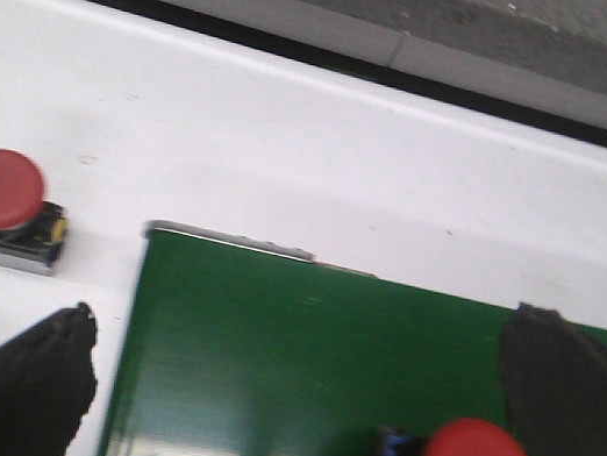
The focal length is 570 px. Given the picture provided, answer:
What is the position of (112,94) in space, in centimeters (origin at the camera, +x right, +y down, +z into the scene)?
(-12.1, -8.4, 36.0)

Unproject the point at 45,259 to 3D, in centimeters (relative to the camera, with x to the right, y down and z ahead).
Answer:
(-12.9, 1.6, 28.9)

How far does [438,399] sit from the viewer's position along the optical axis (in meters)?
0.265

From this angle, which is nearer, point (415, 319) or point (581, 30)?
point (415, 319)

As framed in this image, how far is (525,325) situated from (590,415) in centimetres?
2.0

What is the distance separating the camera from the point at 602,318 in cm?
38.4

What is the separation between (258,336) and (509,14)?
24.4 centimetres

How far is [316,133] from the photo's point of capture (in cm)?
38.7

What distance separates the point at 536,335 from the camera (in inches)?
3.63

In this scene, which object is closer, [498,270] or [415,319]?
[415,319]

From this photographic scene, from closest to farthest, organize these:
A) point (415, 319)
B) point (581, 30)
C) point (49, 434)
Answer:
point (49, 434)
point (415, 319)
point (581, 30)

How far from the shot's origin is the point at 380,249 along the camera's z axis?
0.363 meters

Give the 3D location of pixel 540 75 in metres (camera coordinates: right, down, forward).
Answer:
(0.159, -0.103, 0.384)

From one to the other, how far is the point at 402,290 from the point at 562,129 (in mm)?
249

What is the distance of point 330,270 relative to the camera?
0.276m

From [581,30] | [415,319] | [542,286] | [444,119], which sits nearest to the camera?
[415,319]

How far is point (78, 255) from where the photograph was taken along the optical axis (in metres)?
0.317

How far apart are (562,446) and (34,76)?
14.16 inches

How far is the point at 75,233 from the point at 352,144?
186 millimetres

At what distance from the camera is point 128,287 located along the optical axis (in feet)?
1.036

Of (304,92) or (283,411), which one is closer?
(283,411)

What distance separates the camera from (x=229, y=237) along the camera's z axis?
268 mm

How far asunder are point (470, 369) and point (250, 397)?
106 millimetres
